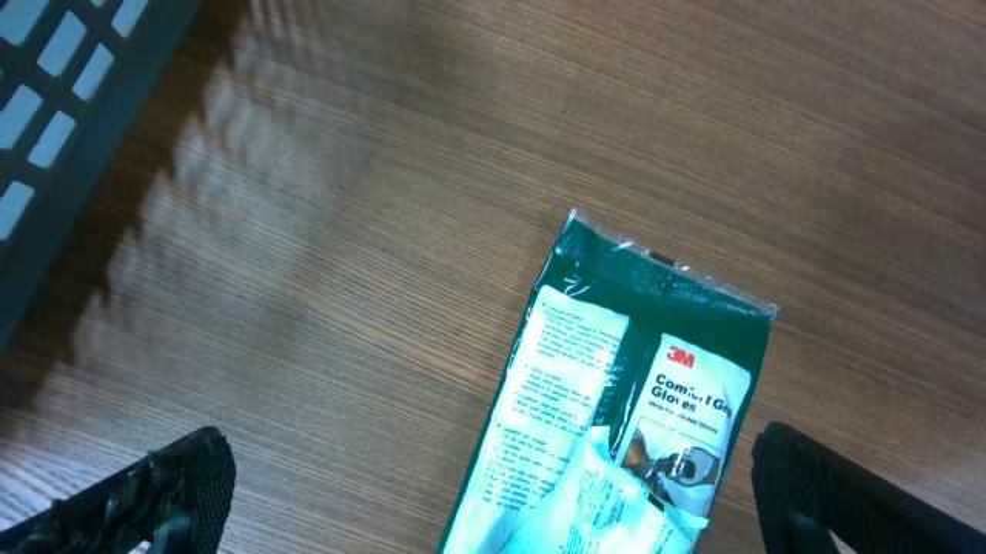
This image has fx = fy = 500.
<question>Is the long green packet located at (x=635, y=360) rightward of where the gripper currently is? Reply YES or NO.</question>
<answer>YES</answer>
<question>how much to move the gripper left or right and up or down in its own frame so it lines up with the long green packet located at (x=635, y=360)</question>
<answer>right: 76 mm, then down: 85 mm</answer>
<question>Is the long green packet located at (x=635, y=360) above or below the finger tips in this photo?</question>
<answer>above</answer>
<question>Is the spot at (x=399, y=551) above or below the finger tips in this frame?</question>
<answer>below</answer>
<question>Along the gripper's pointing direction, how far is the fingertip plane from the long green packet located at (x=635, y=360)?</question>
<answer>around 151 mm</answer>
